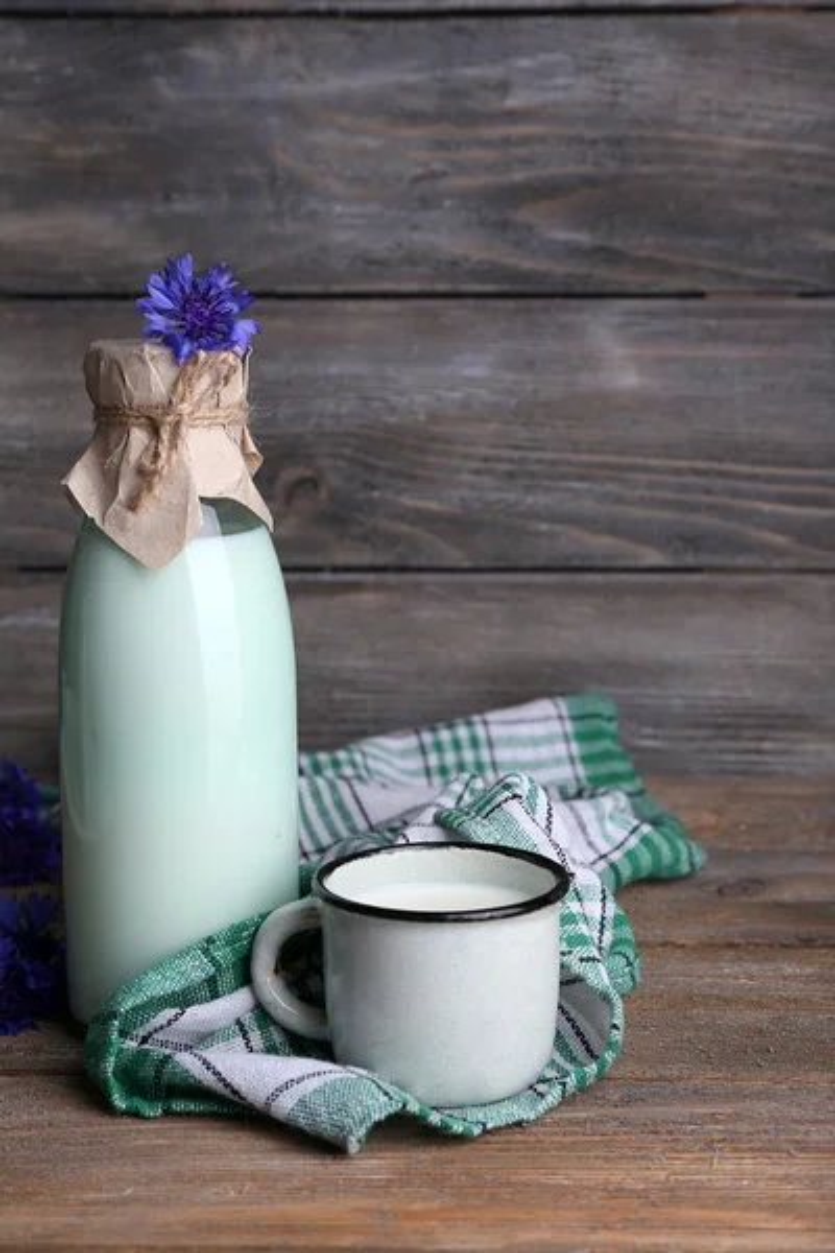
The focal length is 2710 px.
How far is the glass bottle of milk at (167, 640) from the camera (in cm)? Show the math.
Endpoints: (159, 341), (171, 956)
Real size ≈ 21.2 cm
Size in pixels = √((171 - 159)² + (956 - 341)²) = 615 px
Distance from the camera = focal length × real size / size in pixels = 2710 × 21.2 / 615 = 93.4 cm
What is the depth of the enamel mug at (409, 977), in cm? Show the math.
Endpoints: (250, 975), (559, 975)
Real size ≈ 10.0 cm
Size in pixels = 559 - 250 = 309 px
Distance from the camera = focal length × real size / size in pixels = 2710 × 10.0 / 309 = 87.7 cm
